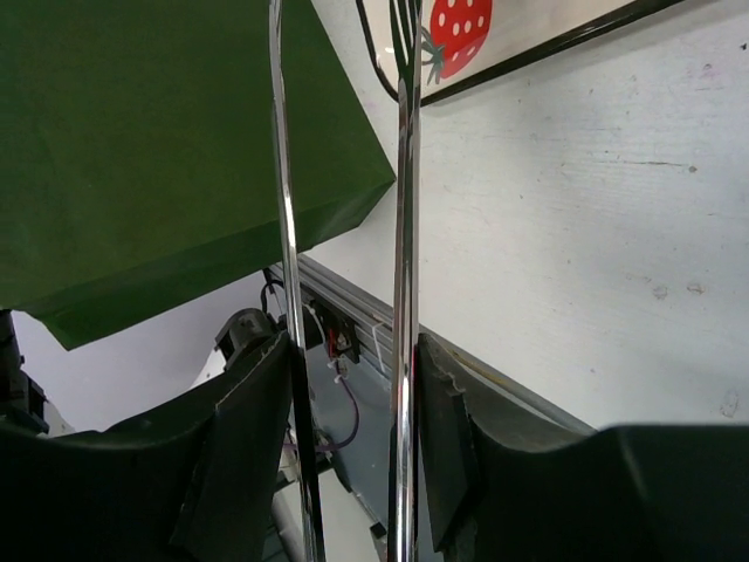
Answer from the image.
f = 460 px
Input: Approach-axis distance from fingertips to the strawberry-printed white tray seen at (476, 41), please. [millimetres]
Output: about 159 mm
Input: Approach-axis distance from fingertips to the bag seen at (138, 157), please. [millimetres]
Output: about 168 mm
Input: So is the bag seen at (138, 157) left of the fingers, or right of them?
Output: left
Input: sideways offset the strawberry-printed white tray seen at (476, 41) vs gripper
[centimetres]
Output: right 5.7 cm
